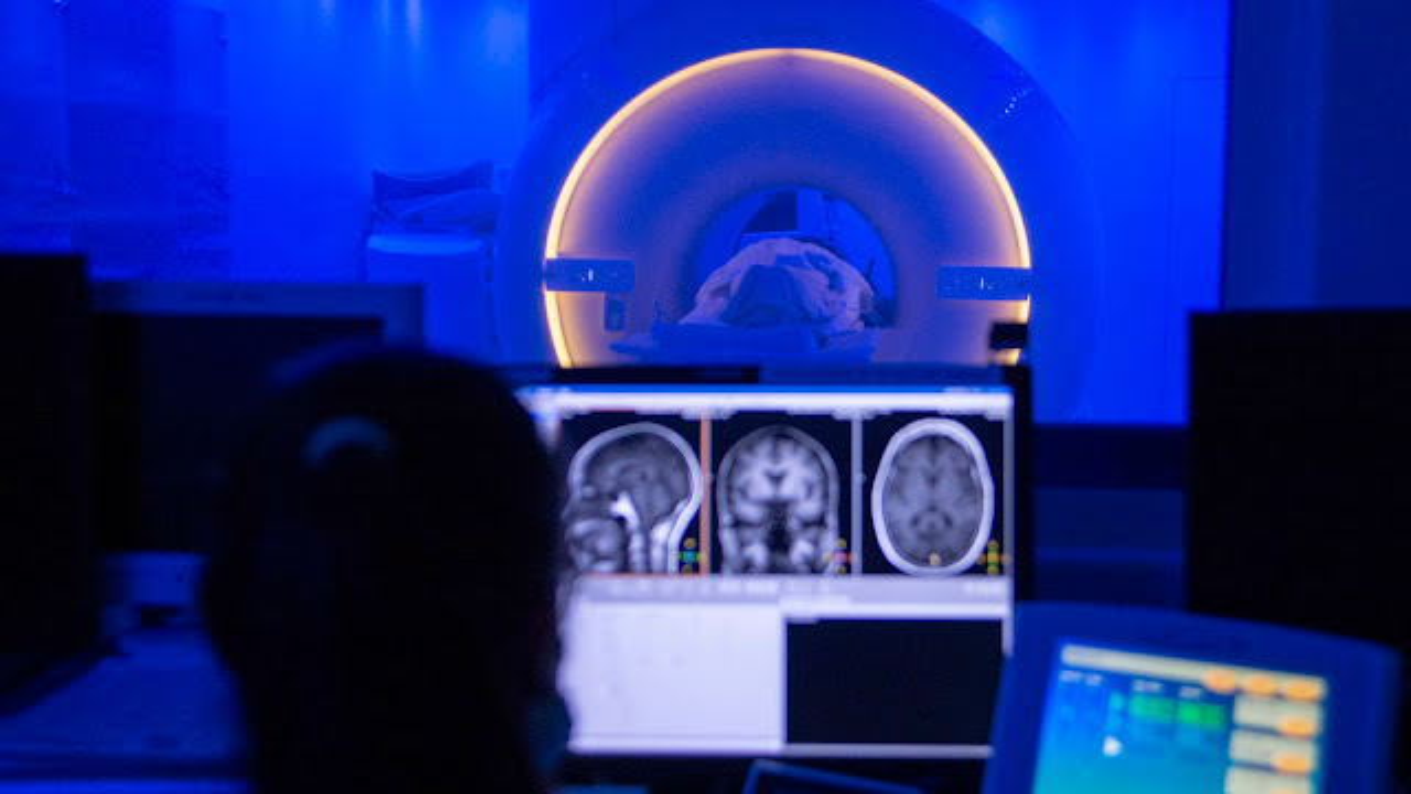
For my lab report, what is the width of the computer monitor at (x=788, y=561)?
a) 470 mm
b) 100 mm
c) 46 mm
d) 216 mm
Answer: a)
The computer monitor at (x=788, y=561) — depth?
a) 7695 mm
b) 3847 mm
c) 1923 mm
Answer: c)
